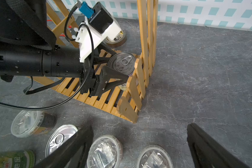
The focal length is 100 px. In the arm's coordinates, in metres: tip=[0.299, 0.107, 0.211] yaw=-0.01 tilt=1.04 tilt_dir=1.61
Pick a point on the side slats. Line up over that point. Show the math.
Side slats: at (144, 34)
Spot straight below the gripper: (146, 140)
Offset right in the picture ≈ 0.008 m
Offset up in the picture ≈ 0.140 m
Picture right, in the arm's axes = (cos(yaw), sin(yaw)) = (cos(-0.01), sin(-0.01)) = (1.000, -0.010)
Picture up, in the arm's axes = (-sin(yaw), cos(yaw)) = (0.010, 1.000)
Move = offset right × picture right + offset up × picture up = 0.008 × (1.000, -0.010) + 0.140 × (0.010, 1.000) = (0.009, 0.140) m
Target = tip + move = (0.299, 0.107) + (0.009, 0.140) = (0.308, 0.247) m
Length of the move = √(0.009² + 0.140²) = 0.140 m
Lined up before moving (within 0.02 m)? 0.140 ≥ 0.02, so no
